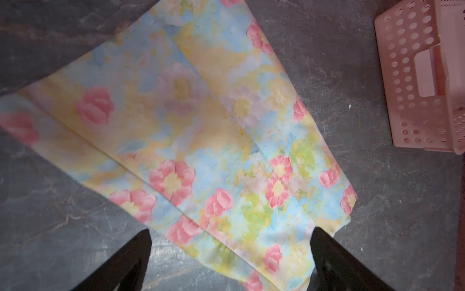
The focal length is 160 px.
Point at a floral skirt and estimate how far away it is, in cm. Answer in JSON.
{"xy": [201, 126], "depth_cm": 19.2}
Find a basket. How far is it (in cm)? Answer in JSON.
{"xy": [412, 75], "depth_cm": 27.6}
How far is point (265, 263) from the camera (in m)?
0.212
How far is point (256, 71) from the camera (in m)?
0.203
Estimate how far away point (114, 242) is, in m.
0.171
